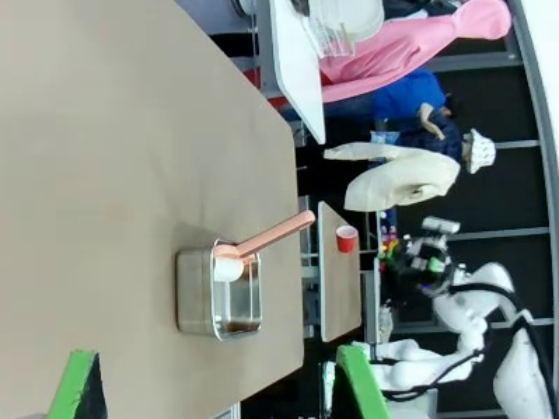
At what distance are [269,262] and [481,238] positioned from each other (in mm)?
4144

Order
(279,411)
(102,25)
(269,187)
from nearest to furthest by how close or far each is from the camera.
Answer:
(102,25), (269,187), (279,411)

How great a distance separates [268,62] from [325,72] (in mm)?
947

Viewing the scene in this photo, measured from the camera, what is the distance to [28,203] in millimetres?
380

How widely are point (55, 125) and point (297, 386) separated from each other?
1.803 m

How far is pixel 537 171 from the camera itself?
4544 mm

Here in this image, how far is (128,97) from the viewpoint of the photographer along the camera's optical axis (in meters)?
0.545

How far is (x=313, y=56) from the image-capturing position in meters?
1.760

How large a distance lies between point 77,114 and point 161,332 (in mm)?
270

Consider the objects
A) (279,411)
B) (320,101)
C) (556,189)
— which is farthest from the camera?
(556,189)

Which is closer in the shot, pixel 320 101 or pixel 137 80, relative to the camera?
pixel 137 80

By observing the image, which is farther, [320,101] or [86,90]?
[320,101]

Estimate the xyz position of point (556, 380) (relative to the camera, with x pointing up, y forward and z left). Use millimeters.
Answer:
(-1531, 4072, -2628)

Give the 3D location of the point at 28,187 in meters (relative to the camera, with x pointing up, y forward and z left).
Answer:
(0.020, 0.382, 0.205)

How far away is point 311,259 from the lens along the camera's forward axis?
7.227 ft

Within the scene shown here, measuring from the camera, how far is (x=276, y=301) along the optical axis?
101.3cm

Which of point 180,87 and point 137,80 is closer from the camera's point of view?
point 137,80

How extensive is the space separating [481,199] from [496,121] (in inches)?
31.76

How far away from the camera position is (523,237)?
177.63 inches

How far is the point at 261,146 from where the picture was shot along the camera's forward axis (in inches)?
39.88

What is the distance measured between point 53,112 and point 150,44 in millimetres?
227

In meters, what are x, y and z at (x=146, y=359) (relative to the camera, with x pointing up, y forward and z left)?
(-0.166, 0.530, 0.144)

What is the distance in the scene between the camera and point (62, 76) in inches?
17.10
